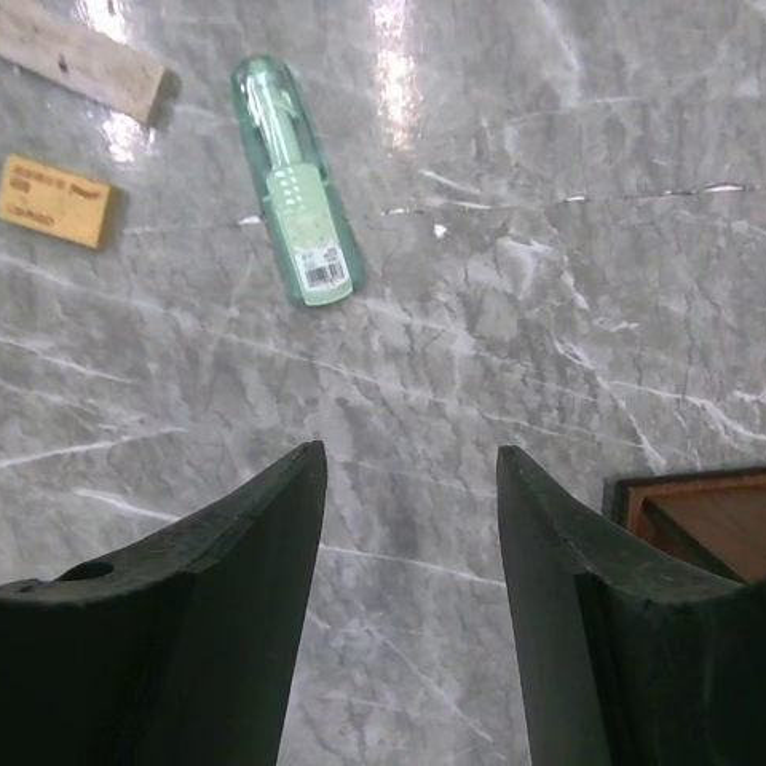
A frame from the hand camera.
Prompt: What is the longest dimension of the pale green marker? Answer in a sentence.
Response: The estimated length of the pale green marker is 8.7 cm.

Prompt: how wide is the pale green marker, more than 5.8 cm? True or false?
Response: False

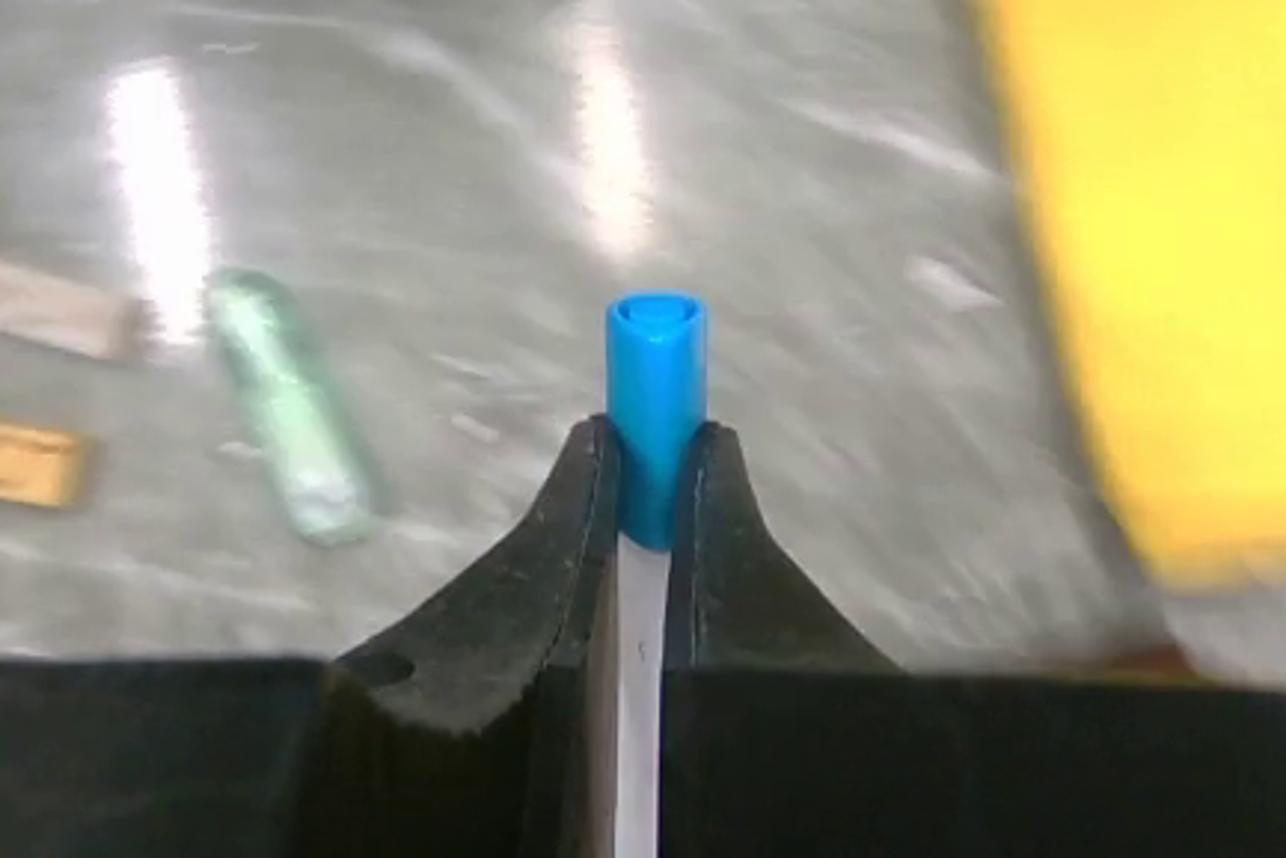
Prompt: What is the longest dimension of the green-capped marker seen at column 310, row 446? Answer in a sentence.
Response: The estimated length of the green-capped marker seen at column 310, row 446 is 9.0 cm.

